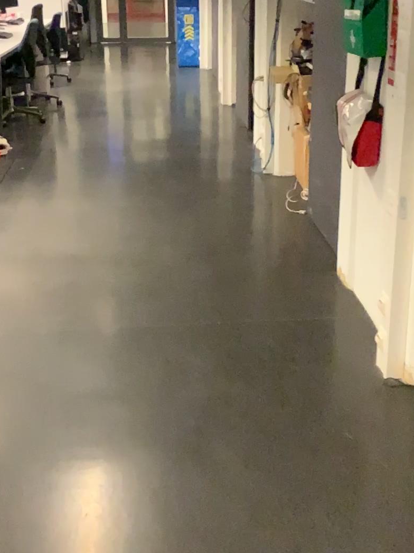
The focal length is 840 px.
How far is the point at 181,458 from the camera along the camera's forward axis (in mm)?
2689

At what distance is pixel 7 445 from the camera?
9.07 ft

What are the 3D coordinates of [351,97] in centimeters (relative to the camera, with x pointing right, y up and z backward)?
(62, 77, -359)

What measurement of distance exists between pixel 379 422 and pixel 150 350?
996 millimetres

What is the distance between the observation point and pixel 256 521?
2389 mm

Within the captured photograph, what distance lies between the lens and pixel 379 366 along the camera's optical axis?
3.26m

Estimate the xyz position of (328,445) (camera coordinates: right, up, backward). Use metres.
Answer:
(0.39, -0.55, -2.75)

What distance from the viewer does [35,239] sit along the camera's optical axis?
15.5 ft

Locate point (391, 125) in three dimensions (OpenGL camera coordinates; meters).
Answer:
(0.67, 0.55, -3.02)

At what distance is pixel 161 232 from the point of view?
4.84 m

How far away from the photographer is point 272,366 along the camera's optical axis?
3.28 m

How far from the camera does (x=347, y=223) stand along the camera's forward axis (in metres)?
3.97

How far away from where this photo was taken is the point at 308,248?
4.61m
